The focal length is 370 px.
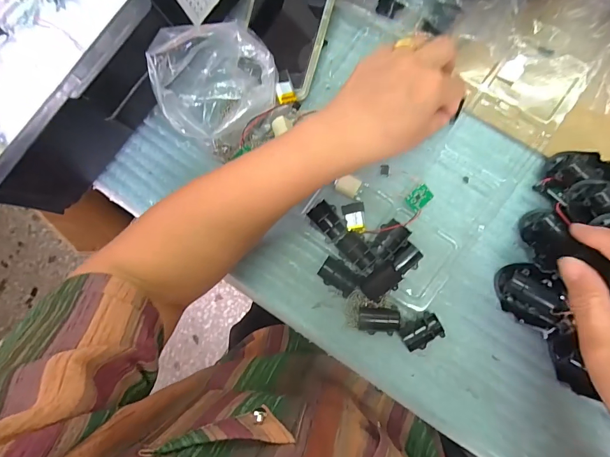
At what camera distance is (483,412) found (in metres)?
0.333

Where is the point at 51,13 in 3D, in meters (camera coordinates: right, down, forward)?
(-0.221, -0.187, 0.318)

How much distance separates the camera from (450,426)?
33.2 centimetres

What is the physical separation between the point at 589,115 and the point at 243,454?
39.9 centimetres

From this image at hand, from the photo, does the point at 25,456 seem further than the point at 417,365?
No

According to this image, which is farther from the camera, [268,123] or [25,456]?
[268,123]

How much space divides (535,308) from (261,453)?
26.5 cm

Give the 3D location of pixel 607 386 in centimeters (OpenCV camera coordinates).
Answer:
(18.0, 9.4, 21.8)

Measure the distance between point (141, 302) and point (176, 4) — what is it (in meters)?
0.257

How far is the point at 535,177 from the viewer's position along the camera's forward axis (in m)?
0.344

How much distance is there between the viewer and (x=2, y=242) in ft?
3.951

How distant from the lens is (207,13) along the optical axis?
1.176 feet

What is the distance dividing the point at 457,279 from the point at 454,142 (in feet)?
0.435

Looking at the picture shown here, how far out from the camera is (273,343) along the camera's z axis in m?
0.467

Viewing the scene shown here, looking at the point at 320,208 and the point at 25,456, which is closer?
the point at 25,456

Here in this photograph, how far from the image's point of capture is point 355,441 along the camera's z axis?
0.883 feet

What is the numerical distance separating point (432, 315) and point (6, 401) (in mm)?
306

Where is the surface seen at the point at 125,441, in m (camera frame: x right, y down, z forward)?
(-0.100, 0.120, 0.205)

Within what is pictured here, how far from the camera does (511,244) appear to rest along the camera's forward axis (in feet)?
1.129

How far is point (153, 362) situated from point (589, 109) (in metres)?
0.421

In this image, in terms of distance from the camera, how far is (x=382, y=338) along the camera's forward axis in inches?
13.75
